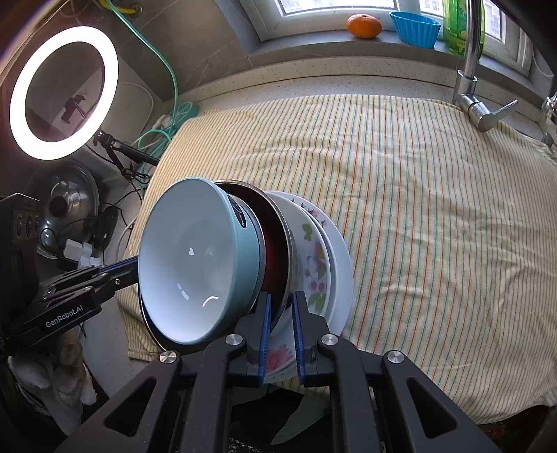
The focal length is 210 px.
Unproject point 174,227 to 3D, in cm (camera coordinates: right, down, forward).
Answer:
(-8.3, -1.1, 15.6)

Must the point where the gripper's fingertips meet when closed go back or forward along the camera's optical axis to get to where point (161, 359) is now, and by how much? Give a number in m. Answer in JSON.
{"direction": "back", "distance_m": 0.067}

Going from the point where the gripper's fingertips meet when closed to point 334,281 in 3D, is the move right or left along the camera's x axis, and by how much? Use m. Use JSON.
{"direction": "right", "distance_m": 0.042}

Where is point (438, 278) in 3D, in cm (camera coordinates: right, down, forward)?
(16.1, 3.8, 17.2)

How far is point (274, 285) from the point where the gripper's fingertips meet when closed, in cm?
1.0

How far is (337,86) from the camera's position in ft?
1.159

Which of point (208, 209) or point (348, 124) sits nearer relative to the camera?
point (208, 209)

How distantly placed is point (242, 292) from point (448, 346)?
0.686 ft

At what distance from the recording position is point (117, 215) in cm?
45.8

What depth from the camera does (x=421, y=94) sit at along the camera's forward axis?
28.3 cm

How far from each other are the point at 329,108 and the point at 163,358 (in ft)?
1.199

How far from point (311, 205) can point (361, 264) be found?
7.8 centimetres

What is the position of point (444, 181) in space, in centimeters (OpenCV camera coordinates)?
(19.7, -7.3, 19.5)

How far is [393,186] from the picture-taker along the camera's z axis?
214mm

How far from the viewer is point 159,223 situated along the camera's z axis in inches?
6.07

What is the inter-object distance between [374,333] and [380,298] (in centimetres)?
3.5

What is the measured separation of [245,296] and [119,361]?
44.4 centimetres

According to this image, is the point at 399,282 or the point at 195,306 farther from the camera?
the point at 399,282

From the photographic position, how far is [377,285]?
7.53 inches

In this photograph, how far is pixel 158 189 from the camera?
1.188 feet

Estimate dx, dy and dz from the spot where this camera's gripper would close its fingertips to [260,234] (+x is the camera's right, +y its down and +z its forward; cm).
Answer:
(-1.3, -4.1, 0.3)

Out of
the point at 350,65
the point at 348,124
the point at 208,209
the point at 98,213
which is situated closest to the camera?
the point at 208,209

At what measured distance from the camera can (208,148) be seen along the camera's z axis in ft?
1.134

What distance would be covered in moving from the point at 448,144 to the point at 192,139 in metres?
0.454

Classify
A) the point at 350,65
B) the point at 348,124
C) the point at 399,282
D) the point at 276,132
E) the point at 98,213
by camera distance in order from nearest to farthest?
the point at 399,282 < the point at 348,124 < the point at 276,132 < the point at 350,65 < the point at 98,213

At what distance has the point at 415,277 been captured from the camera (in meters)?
0.182

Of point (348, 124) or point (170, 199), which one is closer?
point (170, 199)
